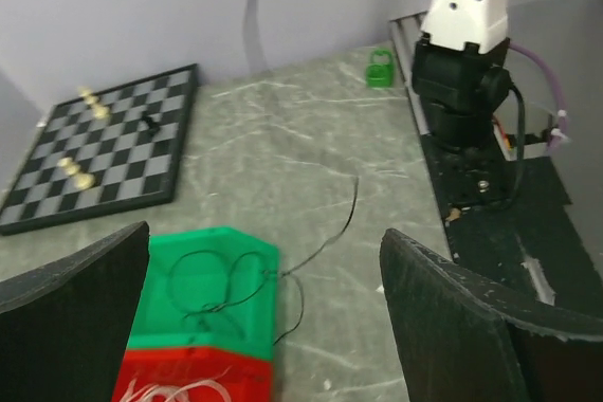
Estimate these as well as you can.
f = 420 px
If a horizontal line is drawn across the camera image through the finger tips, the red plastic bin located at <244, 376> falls below it.
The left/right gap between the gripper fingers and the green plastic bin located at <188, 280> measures 10.4 centimetres to the left.
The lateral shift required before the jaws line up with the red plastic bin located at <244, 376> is 2.5 centimetres to the left.
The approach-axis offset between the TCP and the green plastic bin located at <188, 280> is 14.4 centimetres.
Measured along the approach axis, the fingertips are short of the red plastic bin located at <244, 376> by 2.0 centimetres.
